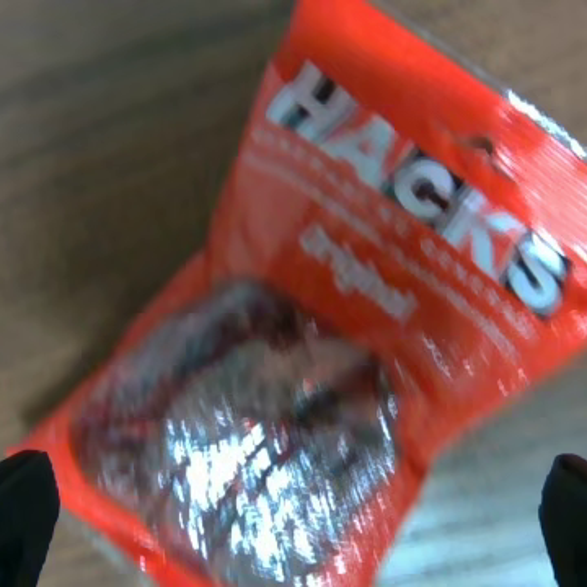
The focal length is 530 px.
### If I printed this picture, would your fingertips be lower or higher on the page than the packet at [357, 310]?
Lower

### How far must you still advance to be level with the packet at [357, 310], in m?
0.043 m

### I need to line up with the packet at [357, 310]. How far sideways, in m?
Right 0.016 m

